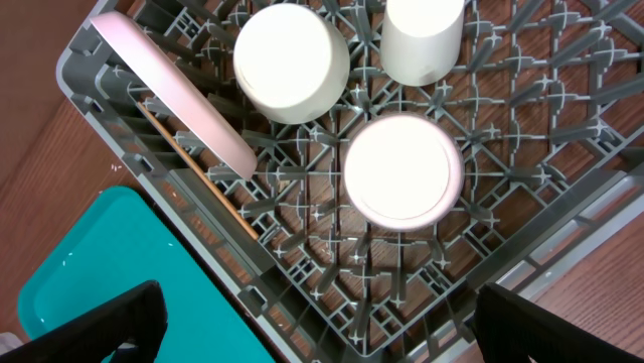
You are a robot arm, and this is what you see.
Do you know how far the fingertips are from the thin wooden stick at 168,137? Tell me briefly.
approx 15.4 inches
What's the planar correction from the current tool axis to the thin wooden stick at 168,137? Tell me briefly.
Go 7.8 inches to the left and 2.1 inches down.
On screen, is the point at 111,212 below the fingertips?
No.
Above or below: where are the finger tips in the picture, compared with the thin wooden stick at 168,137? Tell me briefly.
The finger tips appear below the thin wooden stick at 168,137 in the picture.
